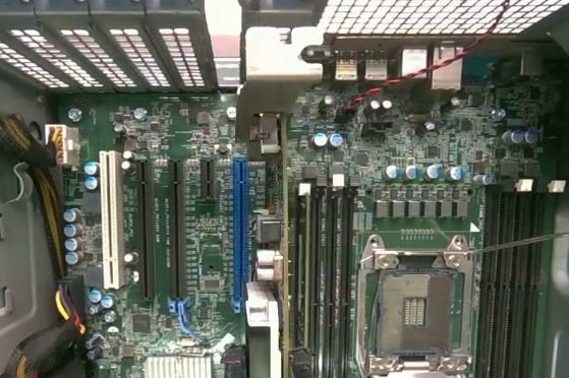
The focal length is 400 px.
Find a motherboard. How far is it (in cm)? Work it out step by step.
Location: (411, 179)
Endpoints: (69, 270), (550, 256)
Size in pixels = √((550 - 69)² + (270 - 256)²) = 481 px
True size ≈ 32.1 cm
Distance from the camera = focal length · true size / size in pixels = 400 · 32.1 / 481 = 26.7 cm
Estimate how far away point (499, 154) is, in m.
0.259
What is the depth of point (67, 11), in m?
0.147
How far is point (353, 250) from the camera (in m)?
0.264
